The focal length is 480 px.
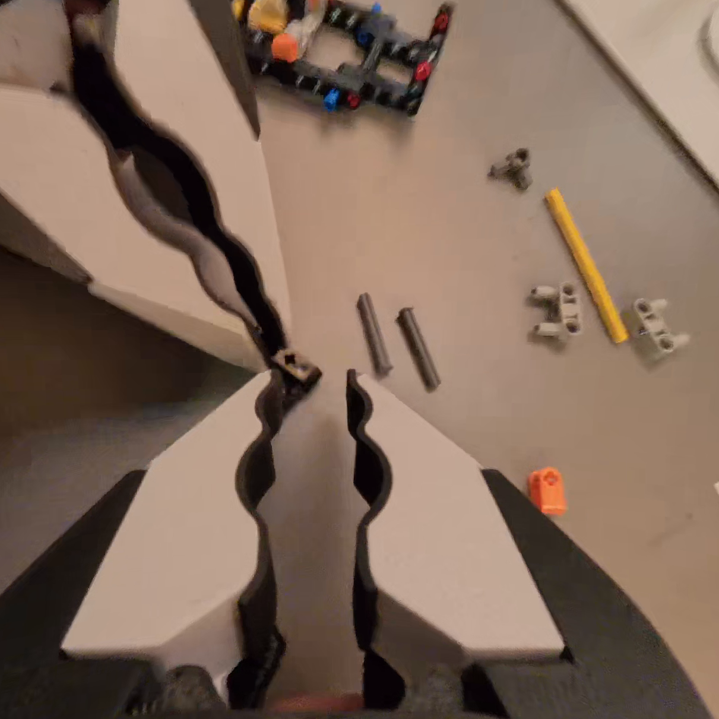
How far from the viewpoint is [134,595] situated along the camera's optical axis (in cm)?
6.2

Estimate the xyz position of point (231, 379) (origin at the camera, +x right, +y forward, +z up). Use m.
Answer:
(-0.046, 0.166, -0.009)

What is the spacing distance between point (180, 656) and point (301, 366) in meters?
0.116

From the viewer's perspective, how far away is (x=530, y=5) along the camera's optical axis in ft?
0.915

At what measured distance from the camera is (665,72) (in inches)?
10.56

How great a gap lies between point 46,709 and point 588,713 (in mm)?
64

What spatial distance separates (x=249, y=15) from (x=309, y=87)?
0.142 feet

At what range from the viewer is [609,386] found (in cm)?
19.2

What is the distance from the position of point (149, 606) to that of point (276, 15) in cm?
25.0

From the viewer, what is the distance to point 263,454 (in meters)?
0.099

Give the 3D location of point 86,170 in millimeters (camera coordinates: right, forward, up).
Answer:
(-64, 113, 43)

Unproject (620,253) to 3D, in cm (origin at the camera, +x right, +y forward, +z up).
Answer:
(10.8, 22.1, 4.1)

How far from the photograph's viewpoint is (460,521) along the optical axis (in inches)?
3.21

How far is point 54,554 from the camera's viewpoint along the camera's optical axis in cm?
6.8

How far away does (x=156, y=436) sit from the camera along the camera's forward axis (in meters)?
0.153

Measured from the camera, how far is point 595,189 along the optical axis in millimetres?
234
